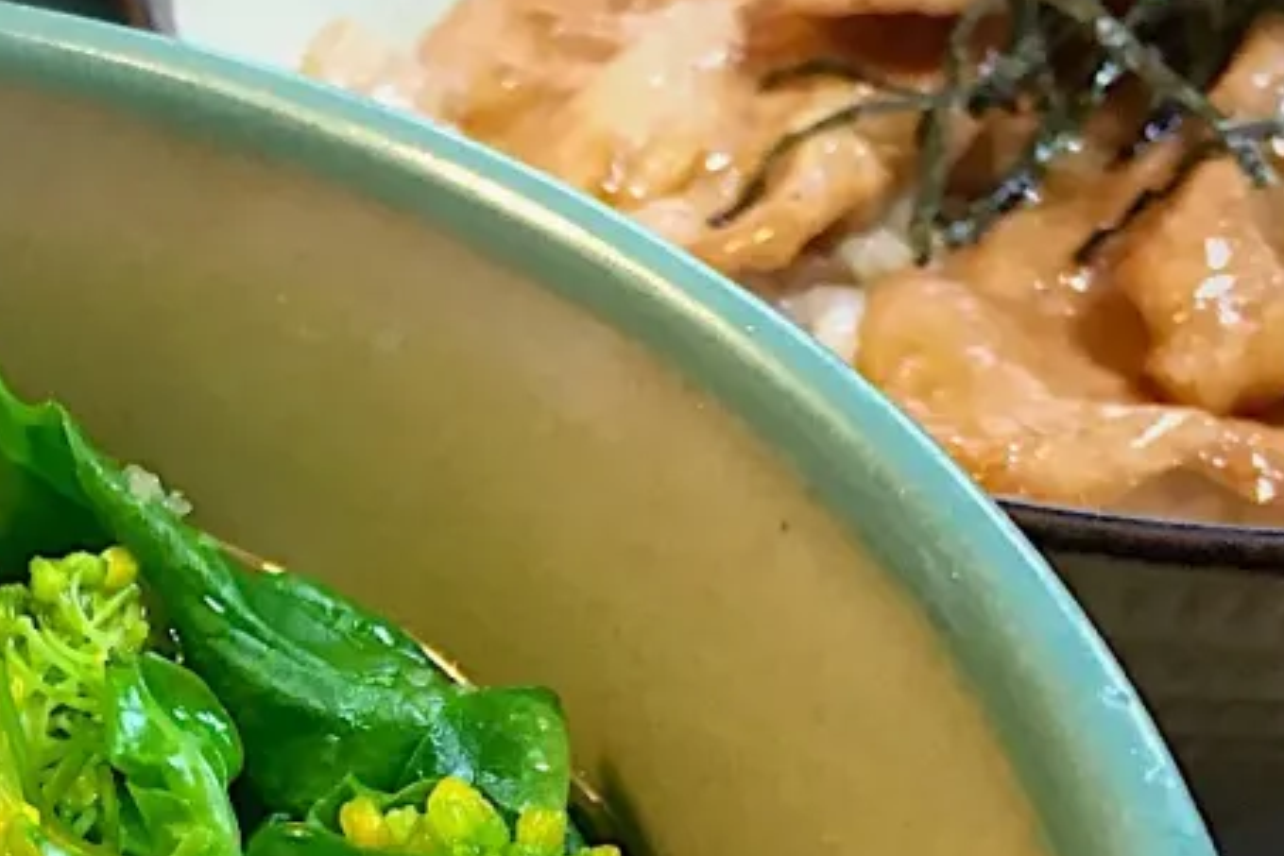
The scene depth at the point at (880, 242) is 28.1 cm.
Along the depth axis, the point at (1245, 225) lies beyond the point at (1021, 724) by 8.2 cm.
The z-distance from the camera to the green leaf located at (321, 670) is 21.7 cm.
